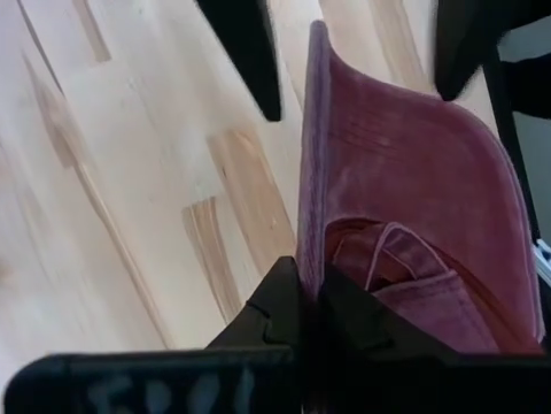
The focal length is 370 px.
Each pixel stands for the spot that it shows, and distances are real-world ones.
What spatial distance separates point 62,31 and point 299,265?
285 mm

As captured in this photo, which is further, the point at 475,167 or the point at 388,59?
the point at 388,59

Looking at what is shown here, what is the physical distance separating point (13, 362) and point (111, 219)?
13.9 centimetres

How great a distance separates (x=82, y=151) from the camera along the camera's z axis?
0.288 meters

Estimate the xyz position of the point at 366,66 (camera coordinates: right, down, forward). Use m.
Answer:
(0.081, -0.125, 0.332)

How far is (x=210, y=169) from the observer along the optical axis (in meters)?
0.312

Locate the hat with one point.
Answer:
(409, 183)

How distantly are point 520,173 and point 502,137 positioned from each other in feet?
0.148

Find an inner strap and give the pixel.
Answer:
(398, 248)

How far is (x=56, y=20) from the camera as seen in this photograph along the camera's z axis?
0.902ft

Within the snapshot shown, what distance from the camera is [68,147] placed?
286 millimetres

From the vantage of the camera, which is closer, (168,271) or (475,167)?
(475,167)

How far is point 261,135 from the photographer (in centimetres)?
31.8

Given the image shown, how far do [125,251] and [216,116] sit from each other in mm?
133

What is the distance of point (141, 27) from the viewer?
0.946ft

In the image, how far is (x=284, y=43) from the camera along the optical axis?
0.314m

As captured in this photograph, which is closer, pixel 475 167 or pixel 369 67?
pixel 475 167

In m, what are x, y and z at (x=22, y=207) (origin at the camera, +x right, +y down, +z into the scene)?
(-0.194, 0.000, 0.283)

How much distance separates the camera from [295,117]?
323mm
